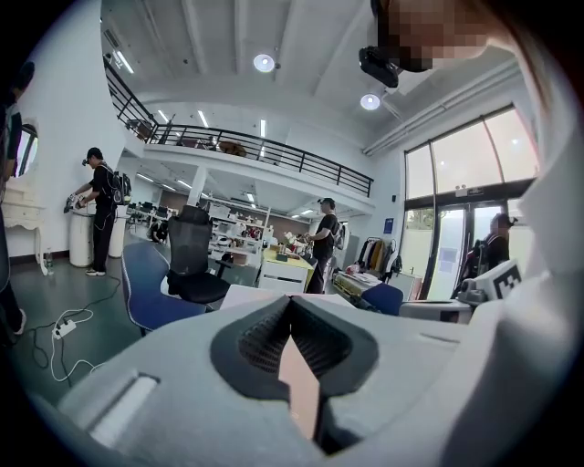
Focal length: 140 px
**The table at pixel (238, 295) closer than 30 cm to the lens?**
no

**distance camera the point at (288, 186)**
361 cm

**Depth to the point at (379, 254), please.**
320 cm

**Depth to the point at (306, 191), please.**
372 cm

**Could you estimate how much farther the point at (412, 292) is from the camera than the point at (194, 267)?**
101 cm

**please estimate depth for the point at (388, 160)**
379 cm

